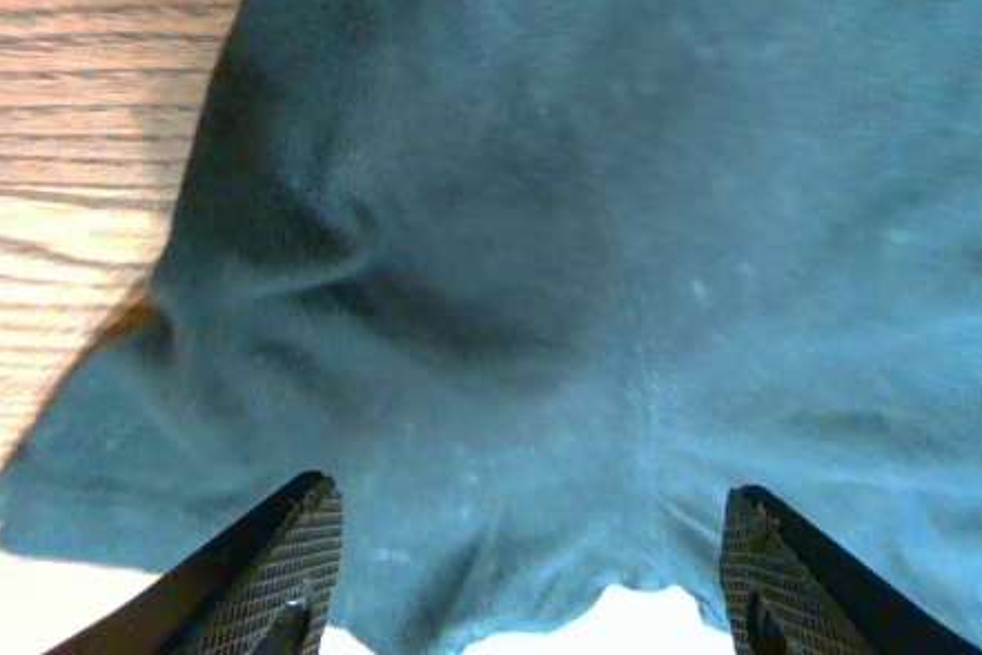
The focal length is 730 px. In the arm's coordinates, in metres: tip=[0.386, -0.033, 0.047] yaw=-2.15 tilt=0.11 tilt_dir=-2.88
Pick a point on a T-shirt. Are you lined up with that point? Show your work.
T-shirt: at (758, 188)
Spot straight below the gripper: (509, 279)
Offset right in the picture: about 0.047 m
Offset up in the picture: about 0.020 m
Picture right, in the arm's axes = (cos(yaw), sin(yaw)) = (cos(-2.15), sin(-2.15)) = (-0.547, -0.837)
Picture up, in the arm's axes = (-sin(yaw), cos(yaw)) = (0.837, -0.547)
Move = offset right * picture right + offset up * picture up = 0.047 * (-0.547, -0.837) + 0.020 * (0.837, -0.547) = (-0.009, -0.050) m
Target = tip + move = (0.386, -0.033) + (-0.009, -0.050) = (0.377, -0.083) m
Distance to move = sqrt((-0.009)^2 + (-0.050)^2) = 0.051 m
Lined up (within 0.02 m)? 0.051 >= 0.02, so no
